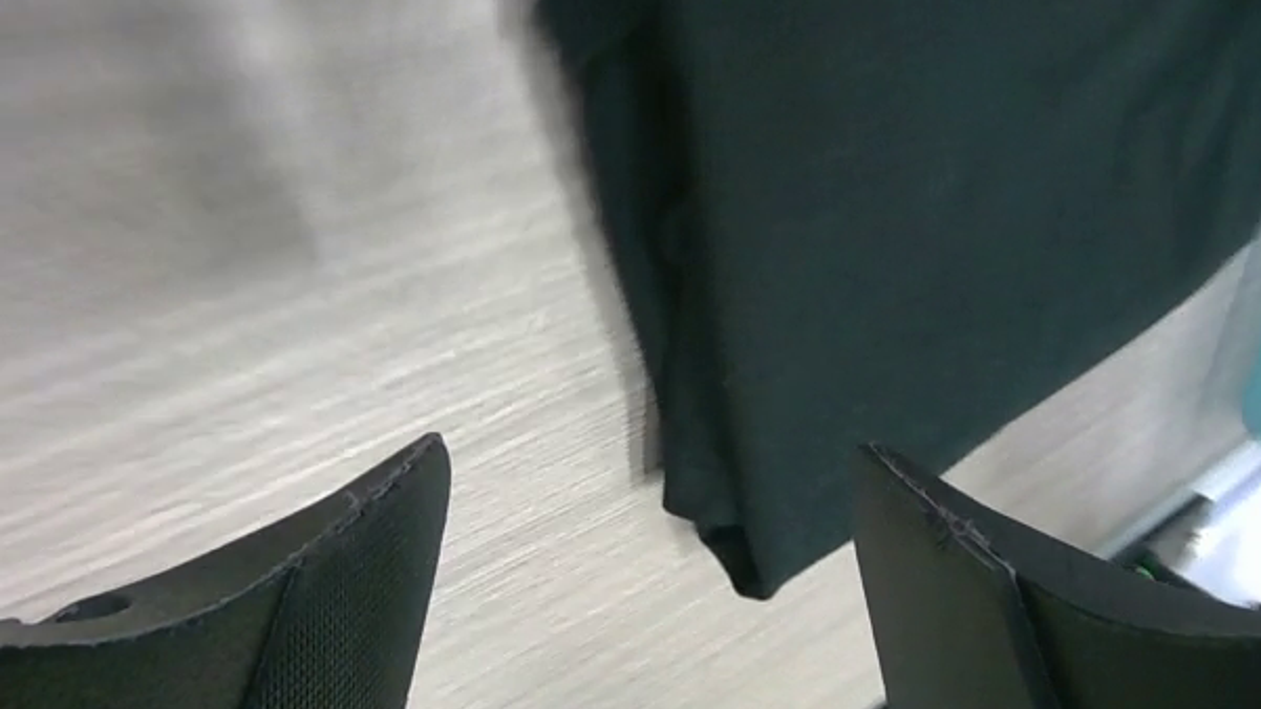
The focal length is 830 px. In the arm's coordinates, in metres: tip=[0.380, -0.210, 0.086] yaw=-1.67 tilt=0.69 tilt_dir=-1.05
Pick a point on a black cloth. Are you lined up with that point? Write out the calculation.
Black cloth: pixel (934, 108)
Going straight down, the gripper lands at: (482, 304)
Gap right in the picture ≈ 0.119 m
Gap up in the picture ≈ 0.041 m
Picture right, in the arm's axes = (cos(yaw), sin(yaw)) = (cos(-1.67), sin(-1.67)) = (-0.099, -0.995)
Picture up, in the arm's axes = (-sin(yaw), cos(yaw)) = (0.995, -0.099)
Move = gap right × picture right + gap up × picture up = 0.119 × (-0.099, -0.995) + 0.041 × (0.995, -0.099) = (0.029, -0.122) m
New position = tip + move = (0.380, -0.210) + (0.029, -0.122) = (0.409, -0.332) m
Length of the move = √(0.029² + (-0.122)²) = 0.125 m
Lined up (within 0.02 m)? 0.125 ≥ 0.02, so no
